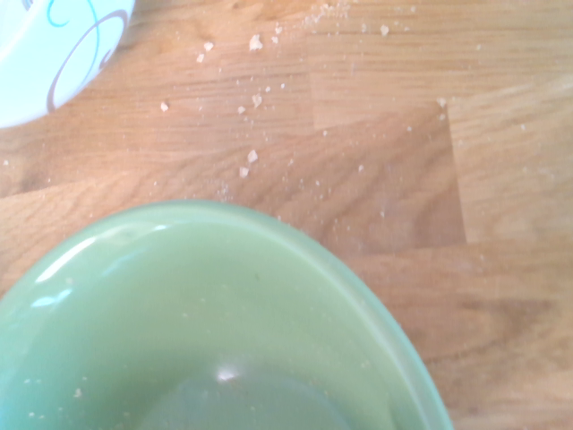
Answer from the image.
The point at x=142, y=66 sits 23.7 centimeters from the camera.
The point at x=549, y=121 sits 17.2 centimeters from the camera.
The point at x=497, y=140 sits 17.7 centimeters from the camera.
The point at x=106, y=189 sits 23.5 centimeters from the camera.
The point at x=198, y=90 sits 22.5 centimeters from the camera.
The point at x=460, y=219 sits 17.7 centimeters from the camera.
